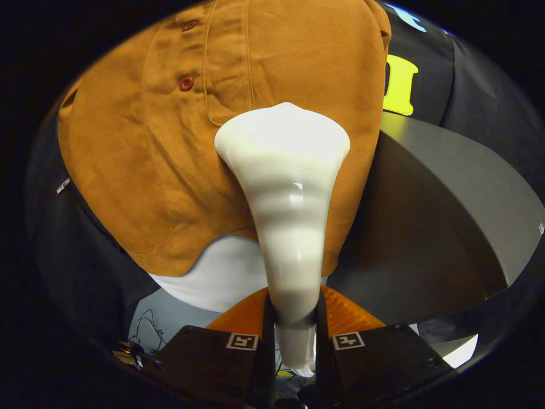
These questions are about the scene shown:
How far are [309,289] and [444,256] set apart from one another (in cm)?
8.8

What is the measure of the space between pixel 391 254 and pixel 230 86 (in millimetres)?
207

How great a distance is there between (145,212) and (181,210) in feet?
0.168

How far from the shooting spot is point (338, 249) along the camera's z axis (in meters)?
0.211

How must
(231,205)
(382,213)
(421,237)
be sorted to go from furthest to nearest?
1. (231,205)
2. (382,213)
3. (421,237)

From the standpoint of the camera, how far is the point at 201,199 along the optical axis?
175mm

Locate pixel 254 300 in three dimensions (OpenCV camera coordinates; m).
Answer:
(-0.015, 0.078, 0.117)

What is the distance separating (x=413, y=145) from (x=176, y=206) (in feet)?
0.762

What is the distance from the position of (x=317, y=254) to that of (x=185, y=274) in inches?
9.64

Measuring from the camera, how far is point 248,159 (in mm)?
119

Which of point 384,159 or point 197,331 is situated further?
point 384,159

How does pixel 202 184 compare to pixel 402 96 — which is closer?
pixel 202 184

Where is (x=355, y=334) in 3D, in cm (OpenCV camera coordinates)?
(3.5, 6.8, 5.8)

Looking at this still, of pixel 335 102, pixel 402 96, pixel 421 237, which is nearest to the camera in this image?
pixel 421 237

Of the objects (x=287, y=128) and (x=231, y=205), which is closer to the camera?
(x=287, y=128)

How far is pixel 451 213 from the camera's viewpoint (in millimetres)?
65

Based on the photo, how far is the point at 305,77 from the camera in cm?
10.8

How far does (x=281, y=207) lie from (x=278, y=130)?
60mm

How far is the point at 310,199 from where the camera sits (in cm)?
11.1

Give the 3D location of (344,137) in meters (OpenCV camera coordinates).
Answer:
(0.054, -0.061, 0.128)

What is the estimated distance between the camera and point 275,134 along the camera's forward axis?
0.117m

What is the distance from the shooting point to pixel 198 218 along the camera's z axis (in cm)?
19.5

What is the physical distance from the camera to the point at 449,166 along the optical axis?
0.089m
